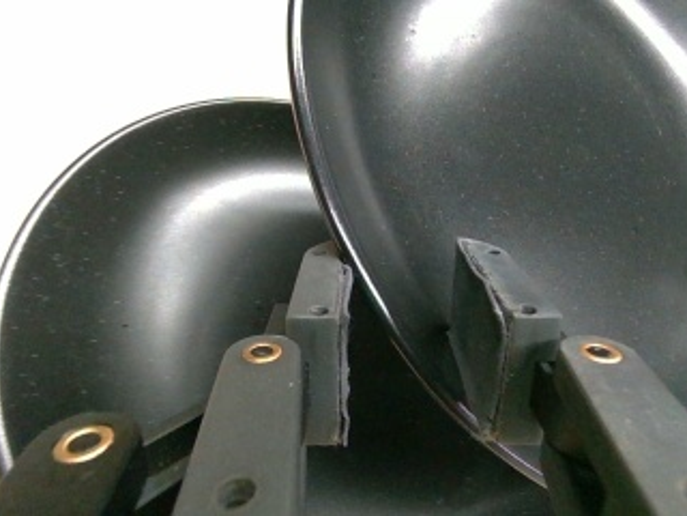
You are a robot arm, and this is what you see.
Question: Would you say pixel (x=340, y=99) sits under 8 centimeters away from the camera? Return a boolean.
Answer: False

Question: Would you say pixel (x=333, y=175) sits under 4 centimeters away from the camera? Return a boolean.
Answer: False

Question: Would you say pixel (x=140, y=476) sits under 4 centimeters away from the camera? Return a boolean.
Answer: False

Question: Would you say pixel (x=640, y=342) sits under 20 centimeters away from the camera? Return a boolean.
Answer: True

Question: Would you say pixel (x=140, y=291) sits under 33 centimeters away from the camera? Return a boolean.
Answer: True

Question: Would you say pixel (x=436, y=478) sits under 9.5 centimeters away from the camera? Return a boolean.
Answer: False

